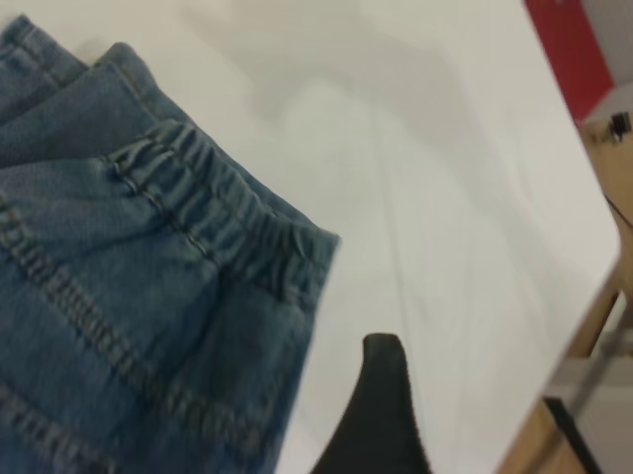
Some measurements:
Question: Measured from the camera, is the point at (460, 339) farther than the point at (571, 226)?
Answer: no

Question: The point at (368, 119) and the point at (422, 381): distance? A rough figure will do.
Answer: 209 mm

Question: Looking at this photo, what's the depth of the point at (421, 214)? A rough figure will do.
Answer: 502 mm

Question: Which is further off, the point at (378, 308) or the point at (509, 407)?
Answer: the point at (509, 407)

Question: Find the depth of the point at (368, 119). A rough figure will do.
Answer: 476 mm

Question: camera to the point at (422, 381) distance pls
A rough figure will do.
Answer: 472 mm

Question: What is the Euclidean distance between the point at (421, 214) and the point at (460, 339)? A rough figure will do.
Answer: 110 mm

